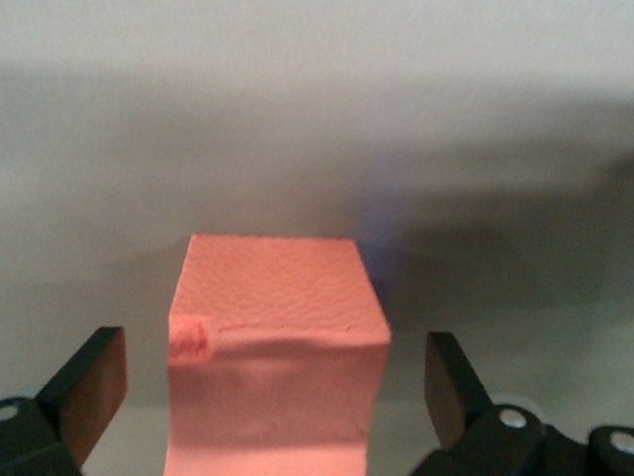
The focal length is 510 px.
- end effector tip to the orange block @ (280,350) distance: 3.6 centimetres
